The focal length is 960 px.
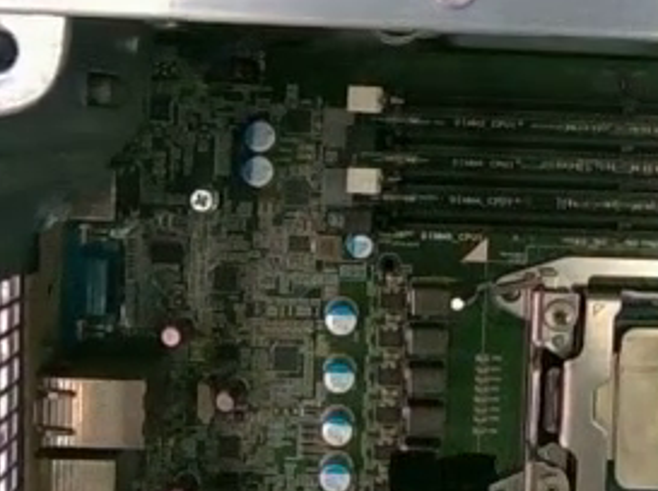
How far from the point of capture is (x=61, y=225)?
244mm

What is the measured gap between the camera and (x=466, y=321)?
0.26 meters

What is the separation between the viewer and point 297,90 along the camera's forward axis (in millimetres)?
250

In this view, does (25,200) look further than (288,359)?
No

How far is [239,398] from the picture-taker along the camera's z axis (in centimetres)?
25.8

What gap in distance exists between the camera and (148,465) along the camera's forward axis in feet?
0.87

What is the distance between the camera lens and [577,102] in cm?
24.8

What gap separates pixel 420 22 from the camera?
0.10 metres

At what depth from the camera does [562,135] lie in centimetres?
24.9

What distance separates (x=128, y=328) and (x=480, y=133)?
0.11 metres

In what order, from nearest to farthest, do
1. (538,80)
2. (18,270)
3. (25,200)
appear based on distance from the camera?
(25,200) → (18,270) → (538,80)

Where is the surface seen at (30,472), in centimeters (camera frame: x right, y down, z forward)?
(-6.8, 5.2, 23.1)

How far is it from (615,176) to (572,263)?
0.084 feet

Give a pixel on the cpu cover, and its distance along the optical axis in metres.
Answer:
(579, 386), 0.252 metres

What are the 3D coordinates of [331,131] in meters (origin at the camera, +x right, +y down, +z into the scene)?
(0.001, -0.030, 0.251)

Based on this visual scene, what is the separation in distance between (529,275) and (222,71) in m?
0.10

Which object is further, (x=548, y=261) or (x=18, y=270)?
(x=548, y=261)

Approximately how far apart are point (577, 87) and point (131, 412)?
138mm
